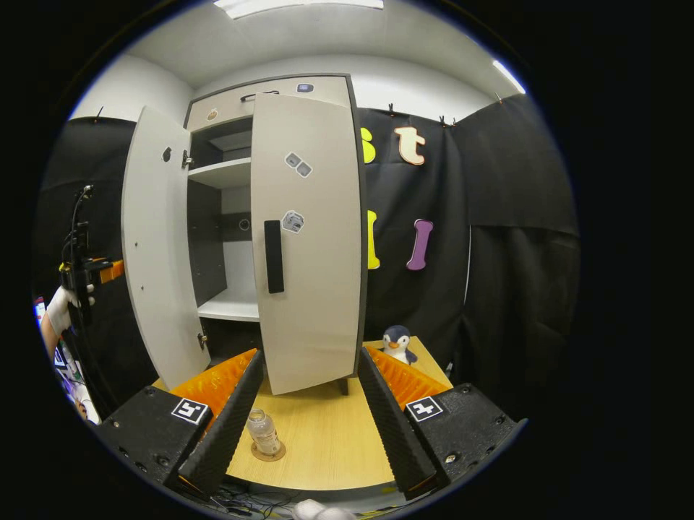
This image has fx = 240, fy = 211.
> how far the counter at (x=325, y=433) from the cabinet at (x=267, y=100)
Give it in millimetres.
238 millimetres
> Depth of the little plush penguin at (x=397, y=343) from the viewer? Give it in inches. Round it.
7 inches
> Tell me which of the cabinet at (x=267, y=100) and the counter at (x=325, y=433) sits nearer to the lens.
the cabinet
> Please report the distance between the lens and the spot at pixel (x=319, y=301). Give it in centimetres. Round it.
12 centimetres
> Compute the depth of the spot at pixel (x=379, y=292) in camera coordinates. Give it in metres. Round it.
0.28 metres
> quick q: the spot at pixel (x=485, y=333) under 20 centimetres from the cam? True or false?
false
